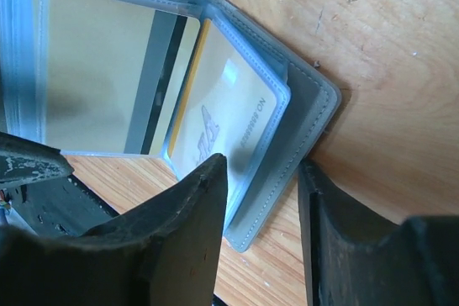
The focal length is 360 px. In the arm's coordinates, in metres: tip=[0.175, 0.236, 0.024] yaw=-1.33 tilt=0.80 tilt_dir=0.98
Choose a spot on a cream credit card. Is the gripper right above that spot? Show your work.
Cream credit card: at (229, 102)
Spot straight below the gripper: (261, 162)
Error right in the picture ≈ -0.012 m
Error up in the picture ≈ 0.026 m
Picture right, in the arm's axes = (cos(yaw), sin(yaw)) = (cos(-1.33), sin(-1.33)) = (0.238, -0.971)
Picture up, in the arm's axes = (-sin(yaw), cos(yaw)) = (0.971, 0.238)
Move = error right * picture right + error up * picture up = -0.012 * (0.238, -0.971) + 0.026 * (0.971, 0.238) = (0.022, 0.018) m
New position = tip + move = (0.175, 0.236) + (0.022, 0.018) = (0.197, 0.254) m
Length of the move = sqrt(0.022^2 + 0.018^2) = 0.028 m
Lined up (within 0.02 m)? 0.028 >= 0.02, so no
